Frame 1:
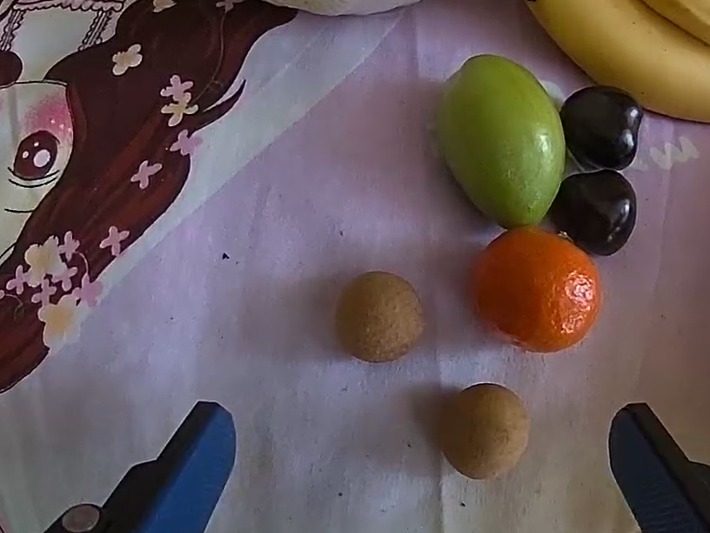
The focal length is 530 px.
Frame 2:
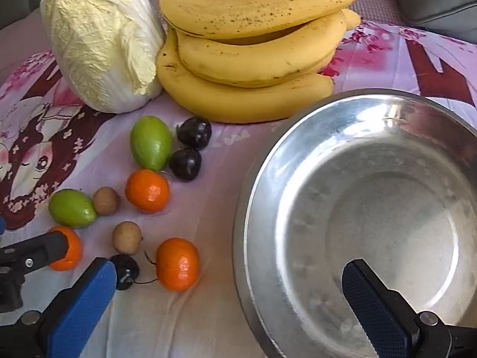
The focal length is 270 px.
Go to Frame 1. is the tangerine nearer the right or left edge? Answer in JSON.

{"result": "right"}

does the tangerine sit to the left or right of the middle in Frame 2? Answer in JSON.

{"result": "left"}

